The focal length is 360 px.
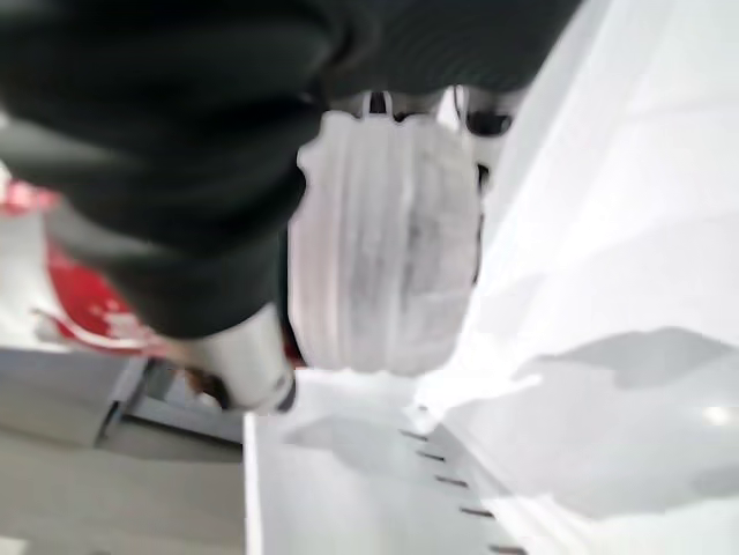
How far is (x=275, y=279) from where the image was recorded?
77 millimetres

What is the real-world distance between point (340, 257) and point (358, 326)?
1.9cm

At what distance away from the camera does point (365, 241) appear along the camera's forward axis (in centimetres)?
9.1

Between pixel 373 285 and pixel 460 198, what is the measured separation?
3.1cm

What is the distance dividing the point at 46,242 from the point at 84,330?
2.9 cm

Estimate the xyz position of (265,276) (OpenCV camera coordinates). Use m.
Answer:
(-0.017, -0.003, 0.069)

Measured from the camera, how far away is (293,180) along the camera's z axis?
0.200 ft

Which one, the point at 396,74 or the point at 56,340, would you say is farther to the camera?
the point at 56,340

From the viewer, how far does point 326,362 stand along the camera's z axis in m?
0.10

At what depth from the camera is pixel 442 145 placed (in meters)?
0.09

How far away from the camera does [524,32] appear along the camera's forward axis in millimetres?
64

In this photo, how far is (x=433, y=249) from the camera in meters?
0.09

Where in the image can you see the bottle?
[388, 253]

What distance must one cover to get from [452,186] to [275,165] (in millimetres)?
52

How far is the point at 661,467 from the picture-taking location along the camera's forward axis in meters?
0.17

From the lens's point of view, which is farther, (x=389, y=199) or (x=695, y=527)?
(x=695, y=527)

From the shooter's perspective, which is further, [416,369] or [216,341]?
[416,369]

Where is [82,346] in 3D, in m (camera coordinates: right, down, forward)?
(-0.083, 0.016, 0.113)
